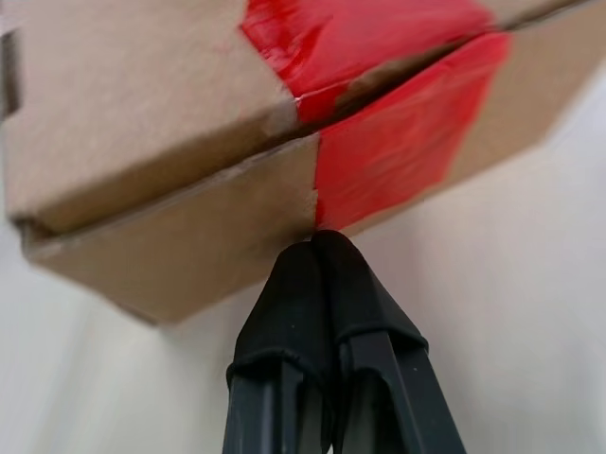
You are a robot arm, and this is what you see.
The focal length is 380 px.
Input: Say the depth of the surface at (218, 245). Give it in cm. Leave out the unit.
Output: 7.7
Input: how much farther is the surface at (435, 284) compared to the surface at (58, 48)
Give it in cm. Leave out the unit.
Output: 2.6
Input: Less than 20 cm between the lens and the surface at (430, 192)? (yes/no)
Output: Yes.
